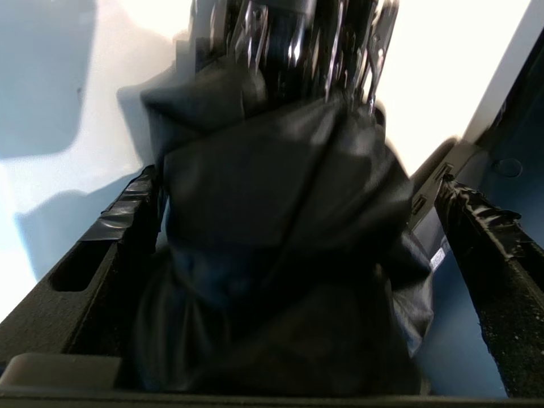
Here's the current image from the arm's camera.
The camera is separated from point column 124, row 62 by 102 mm.
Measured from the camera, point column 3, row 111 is 94 mm away.
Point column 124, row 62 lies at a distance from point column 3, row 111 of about 34 mm.
